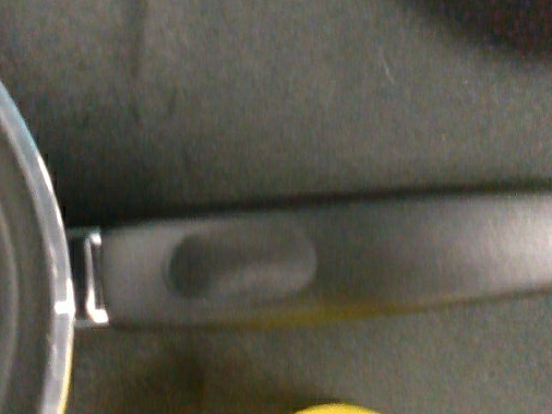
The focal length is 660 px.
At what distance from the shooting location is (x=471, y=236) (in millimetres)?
155

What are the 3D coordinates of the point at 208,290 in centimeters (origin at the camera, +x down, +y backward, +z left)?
(2.1, -16.4, 1.7)

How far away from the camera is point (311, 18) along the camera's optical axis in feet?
0.684

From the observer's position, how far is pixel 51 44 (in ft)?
0.679

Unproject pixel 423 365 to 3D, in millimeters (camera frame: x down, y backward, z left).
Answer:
(49, -211, -46)

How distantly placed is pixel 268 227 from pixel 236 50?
0.242 feet

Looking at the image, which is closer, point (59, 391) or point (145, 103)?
point (59, 391)

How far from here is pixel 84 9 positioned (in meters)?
0.207

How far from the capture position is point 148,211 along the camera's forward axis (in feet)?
0.686

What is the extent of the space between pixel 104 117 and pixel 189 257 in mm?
68

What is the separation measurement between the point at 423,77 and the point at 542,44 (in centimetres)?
3.7

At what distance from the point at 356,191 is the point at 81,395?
0.355 ft

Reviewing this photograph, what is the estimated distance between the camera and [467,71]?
210 millimetres

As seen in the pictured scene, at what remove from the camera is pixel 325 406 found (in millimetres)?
207

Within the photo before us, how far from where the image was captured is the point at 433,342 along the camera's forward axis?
21.1cm

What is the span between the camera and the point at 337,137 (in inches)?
8.24

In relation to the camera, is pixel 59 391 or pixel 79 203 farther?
pixel 79 203

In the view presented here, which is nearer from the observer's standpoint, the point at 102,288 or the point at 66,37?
the point at 102,288

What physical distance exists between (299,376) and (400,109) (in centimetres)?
9.0

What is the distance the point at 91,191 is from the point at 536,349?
0.148 metres

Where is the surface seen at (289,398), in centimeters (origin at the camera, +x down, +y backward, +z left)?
(6.0, -21.0, -0.4)
